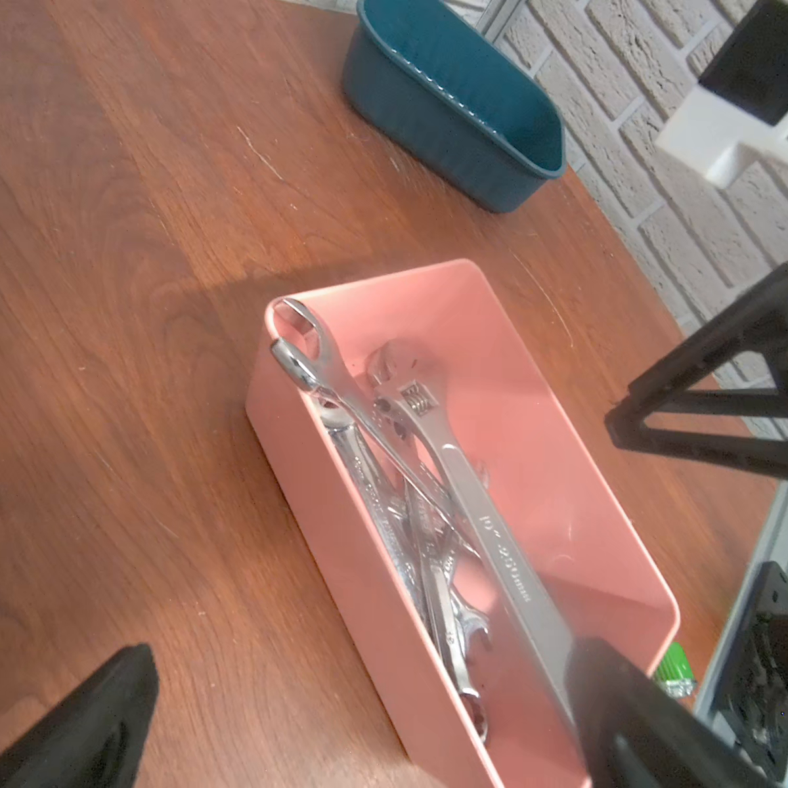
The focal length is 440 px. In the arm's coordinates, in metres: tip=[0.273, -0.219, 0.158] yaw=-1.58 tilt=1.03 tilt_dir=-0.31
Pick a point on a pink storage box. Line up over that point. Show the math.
Pink storage box: at (438, 305)
Where the gripper would land: (233, 650)
Offset right in the image ≈ 0.099 m
Offset up in the image ≈ 0.192 m
Image right, in the arm's axes = (cos(yaw), sin(yaw)) = (cos(-1.58), sin(-1.58)) = (-0.009, -1.000)
Image up, in the arm's axes = (-sin(yaw), cos(yaw)) = (1.000, -0.009)
Move = offset right · image right + offset up · image up = 0.099 · (-0.009, -1.000) + 0.192 · (1.000, -0.009) = (0.191, -0.101) m
Target = tip + move = (0.273, -0.219) + (0.191, -0.101) = (0.464, -0.320) m
Distance to move = √(0.191² + (-0.101)²) = 0.216 m
Lined up to begin with (within 0.02 m)? 0.216 ≥ 0.02, so no
